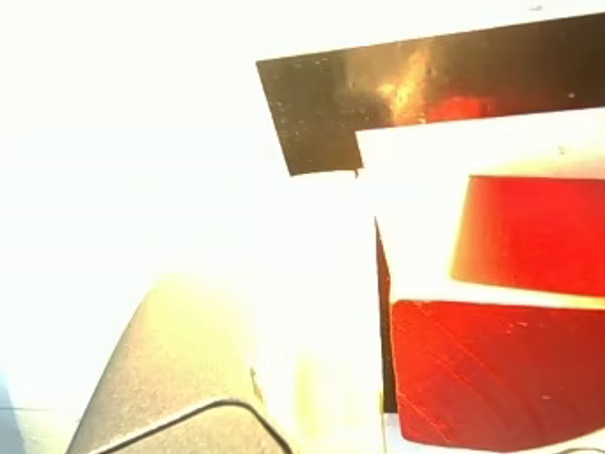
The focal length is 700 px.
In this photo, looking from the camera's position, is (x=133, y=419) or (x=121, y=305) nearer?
(x=133, y=419)

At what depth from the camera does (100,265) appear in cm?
19.4

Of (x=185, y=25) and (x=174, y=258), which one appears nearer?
(x=185, y=25)

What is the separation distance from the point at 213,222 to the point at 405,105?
5.9 centimetres

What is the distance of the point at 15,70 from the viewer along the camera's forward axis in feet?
0.54

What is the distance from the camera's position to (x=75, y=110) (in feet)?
0.55

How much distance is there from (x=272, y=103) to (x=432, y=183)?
0.126ft

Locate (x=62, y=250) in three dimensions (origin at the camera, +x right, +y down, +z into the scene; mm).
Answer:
(-65, 7, 195)

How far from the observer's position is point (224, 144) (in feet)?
0.52

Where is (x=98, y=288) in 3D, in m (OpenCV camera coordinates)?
(-0.057, 0.017, 0.199)

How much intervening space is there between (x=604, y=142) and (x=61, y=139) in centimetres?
12.4

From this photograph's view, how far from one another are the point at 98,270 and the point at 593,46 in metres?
0.14

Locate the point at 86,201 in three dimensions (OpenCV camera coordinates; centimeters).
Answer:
(-5.5, -0.6, 18.2)

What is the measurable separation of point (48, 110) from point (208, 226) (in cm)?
4.6

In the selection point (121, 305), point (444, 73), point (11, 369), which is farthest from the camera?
point (11, 369)

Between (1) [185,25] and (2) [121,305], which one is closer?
(1) [185,25]

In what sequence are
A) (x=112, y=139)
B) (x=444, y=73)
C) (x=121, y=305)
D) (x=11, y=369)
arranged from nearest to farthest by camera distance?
(x=444, y=73)
(x=112, y=139)
(x=121, y=305)
(x=11, y=369)

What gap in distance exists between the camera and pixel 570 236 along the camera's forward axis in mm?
118

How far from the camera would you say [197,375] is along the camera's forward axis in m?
0.08

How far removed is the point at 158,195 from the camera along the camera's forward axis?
17.4cm

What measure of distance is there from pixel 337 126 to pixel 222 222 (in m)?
0.04

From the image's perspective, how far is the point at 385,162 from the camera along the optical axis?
15.0cm

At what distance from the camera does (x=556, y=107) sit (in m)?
0.13
